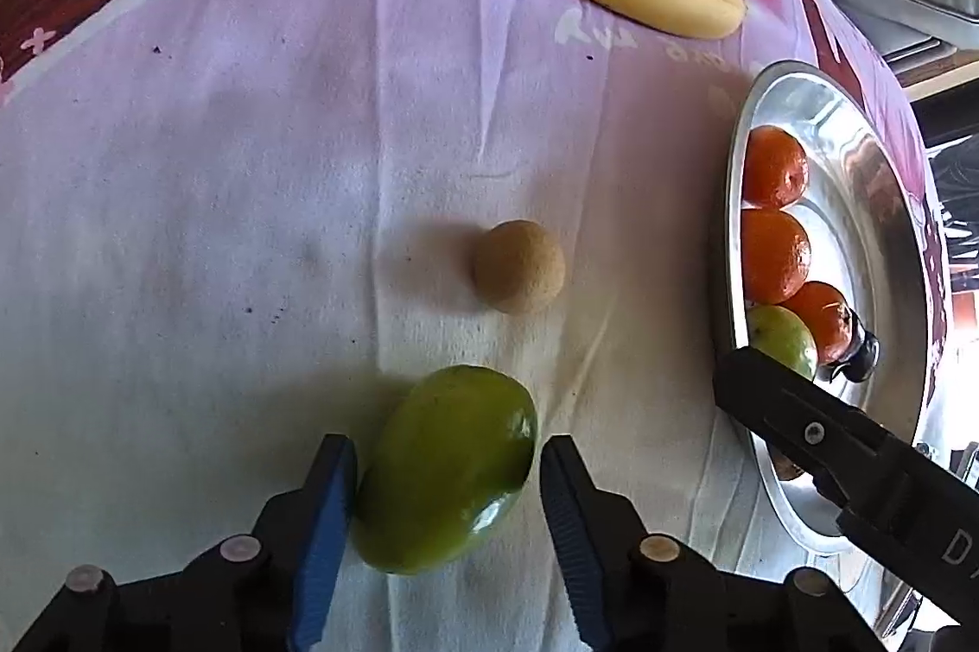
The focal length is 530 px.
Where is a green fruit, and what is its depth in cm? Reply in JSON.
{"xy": [453, 455], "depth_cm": 11.3}
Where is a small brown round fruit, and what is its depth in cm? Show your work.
Pixel: (520, 264)
Edge pixels: (519, 219), (519, 313)
Size in the image = 313 - 219 = 94 px
True size ≈ 2.6 cm
Depth = focal length * true size / size in the image = 530 * 2.6 / 94 = 14.7 cm
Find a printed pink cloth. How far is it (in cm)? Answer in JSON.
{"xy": [141, 132], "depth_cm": 11.5}
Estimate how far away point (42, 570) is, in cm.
9.3
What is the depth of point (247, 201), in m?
0.125
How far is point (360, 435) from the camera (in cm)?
13.1
